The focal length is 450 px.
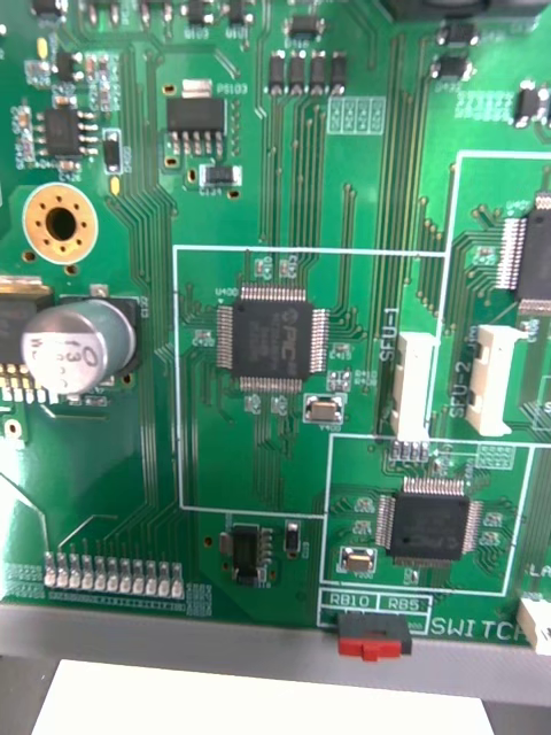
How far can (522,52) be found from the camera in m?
0.047

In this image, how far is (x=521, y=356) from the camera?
5.5cm

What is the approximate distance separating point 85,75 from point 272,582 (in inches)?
2.76

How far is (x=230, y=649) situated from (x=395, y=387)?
4.9cm

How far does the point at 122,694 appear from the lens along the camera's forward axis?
250 mm

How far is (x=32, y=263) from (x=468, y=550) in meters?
0.070

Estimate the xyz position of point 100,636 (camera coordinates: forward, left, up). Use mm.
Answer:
(72, 27, -43)

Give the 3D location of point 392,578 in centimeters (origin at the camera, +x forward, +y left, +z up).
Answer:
(6.5, -1.8, -3.0)

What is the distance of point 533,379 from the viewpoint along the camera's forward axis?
0.055 m

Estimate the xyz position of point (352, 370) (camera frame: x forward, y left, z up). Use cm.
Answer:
(5.7, -1.1, 0.0)

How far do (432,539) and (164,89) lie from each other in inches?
2.57

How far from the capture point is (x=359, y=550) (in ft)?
0.209

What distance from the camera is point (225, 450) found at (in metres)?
0.061

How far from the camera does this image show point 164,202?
53 mm

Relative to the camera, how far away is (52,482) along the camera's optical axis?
0.213 feet

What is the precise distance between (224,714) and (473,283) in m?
0.286

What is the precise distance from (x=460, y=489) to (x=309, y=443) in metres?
0.021

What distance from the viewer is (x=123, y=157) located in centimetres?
5.2
